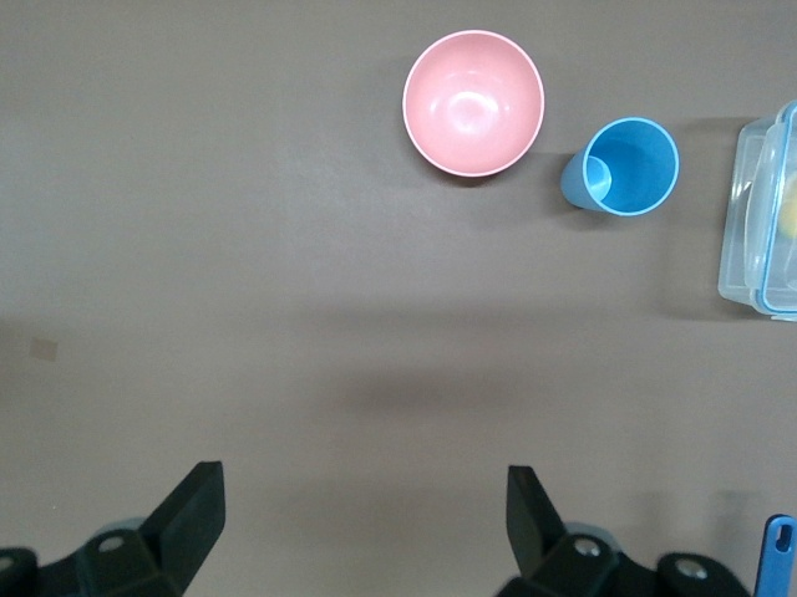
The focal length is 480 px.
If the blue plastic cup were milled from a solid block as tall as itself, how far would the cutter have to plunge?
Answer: 104 mm
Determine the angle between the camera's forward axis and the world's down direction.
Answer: 7 deg
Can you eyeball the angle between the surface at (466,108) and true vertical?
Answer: 83 deg
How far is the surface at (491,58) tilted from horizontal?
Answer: 53 deg
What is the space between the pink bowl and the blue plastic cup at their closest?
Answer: 37 mm
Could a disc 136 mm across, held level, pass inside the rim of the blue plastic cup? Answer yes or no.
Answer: no
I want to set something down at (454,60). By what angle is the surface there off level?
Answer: 49 deg
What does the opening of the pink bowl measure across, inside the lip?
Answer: 126 mm
